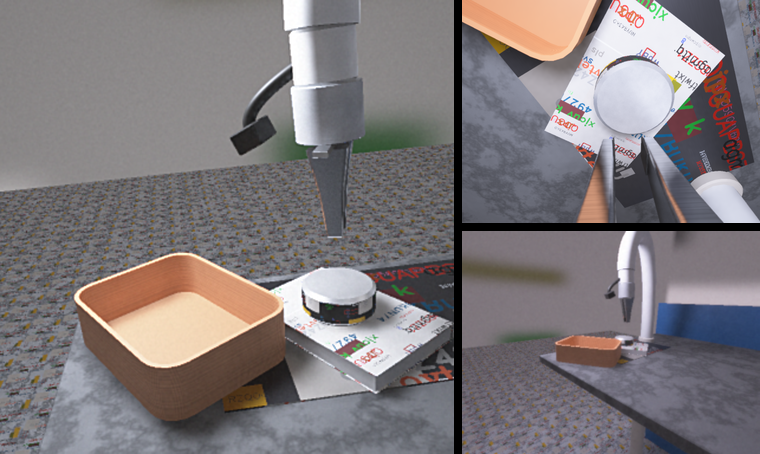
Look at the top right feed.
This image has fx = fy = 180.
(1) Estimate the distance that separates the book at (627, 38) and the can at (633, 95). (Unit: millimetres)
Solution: 61 mm
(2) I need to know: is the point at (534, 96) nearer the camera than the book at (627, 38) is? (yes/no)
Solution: no
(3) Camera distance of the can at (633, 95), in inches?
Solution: 7 in
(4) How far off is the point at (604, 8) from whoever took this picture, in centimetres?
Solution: 19 cm
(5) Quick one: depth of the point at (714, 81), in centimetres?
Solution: 23 cm
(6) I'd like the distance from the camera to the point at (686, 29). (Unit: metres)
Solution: 0.18 m
